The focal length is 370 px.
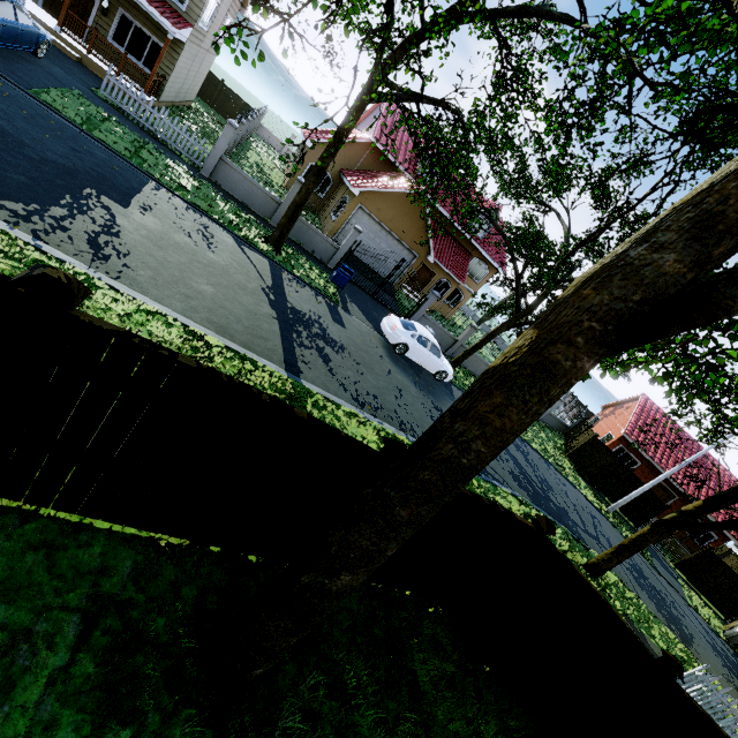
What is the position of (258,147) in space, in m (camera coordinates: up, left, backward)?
(18.61, 9.23, -30.94)

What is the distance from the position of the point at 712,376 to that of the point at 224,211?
1504 centimetres

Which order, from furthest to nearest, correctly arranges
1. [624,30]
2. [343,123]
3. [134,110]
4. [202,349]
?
[134,110] > [343,123] > [202,349] > [624,30]

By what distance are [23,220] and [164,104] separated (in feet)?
54.3

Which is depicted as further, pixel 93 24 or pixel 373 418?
pixel 93 24

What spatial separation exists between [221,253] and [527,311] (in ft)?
50.9

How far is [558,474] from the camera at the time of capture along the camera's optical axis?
2144 centimetres

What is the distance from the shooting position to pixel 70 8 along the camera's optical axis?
15477 millimetres

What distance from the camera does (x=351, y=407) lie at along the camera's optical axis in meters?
10.1

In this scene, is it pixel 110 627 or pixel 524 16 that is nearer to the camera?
pixel 110 627

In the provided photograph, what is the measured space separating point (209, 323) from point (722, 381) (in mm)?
9174

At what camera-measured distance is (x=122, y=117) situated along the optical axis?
14.1 metres

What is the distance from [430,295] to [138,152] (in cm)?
1471

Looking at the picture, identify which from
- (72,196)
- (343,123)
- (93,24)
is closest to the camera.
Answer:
(72,196)

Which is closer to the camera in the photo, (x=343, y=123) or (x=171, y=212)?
(x=171, y=212)

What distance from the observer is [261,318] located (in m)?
10.3

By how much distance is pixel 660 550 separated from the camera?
24.8m

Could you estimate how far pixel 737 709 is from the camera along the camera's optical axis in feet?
35.2

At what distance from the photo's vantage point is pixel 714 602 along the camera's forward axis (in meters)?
23.3

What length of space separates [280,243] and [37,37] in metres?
9.60

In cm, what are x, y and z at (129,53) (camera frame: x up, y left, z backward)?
(1414, 1073, -1655)

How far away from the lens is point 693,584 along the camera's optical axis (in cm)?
2362

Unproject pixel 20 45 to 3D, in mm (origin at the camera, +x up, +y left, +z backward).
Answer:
(10067, 10856, -11484)
